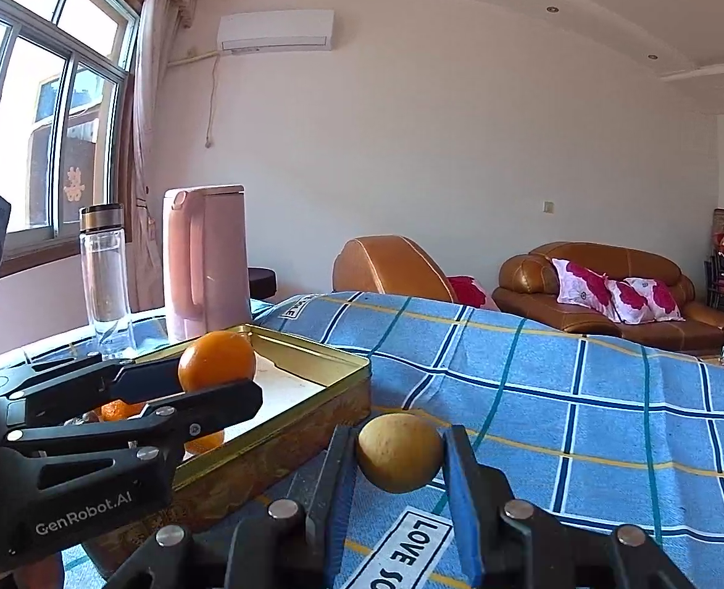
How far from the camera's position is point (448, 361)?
0.407 meters

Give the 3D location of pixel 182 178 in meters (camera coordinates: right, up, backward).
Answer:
(-1.272, 0.842, -2.386)

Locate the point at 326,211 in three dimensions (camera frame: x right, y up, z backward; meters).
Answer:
(-0.244, 0.565, -2.546)

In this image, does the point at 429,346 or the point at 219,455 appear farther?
the point at 429,346

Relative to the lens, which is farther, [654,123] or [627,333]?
[654,123]

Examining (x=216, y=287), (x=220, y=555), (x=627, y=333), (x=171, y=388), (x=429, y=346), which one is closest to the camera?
(x=220, y=555)

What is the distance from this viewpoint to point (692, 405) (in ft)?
0.854

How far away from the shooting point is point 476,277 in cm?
272.1

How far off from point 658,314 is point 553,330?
8.347 feet

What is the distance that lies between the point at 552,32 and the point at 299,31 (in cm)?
204.7

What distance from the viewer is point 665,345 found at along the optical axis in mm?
1890

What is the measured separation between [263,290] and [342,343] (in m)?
1.774

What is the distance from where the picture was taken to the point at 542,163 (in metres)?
2.592

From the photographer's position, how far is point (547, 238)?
2707 millimetres

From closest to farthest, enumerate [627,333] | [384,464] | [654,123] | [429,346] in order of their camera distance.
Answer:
[384,464], [429,346], [627,333], [654,123]

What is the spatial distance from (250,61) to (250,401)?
9.207ft

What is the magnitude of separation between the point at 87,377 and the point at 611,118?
368.5cm

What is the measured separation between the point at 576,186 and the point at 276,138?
2.314 metres

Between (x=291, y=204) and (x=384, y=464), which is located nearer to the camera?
(x=384, y=464)

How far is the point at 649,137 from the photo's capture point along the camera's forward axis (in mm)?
2594

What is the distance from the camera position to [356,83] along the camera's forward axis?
7.763ft

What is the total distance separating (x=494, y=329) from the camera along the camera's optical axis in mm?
422

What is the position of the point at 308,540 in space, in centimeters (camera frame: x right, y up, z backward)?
(-1.3, -5.2, -6.8)
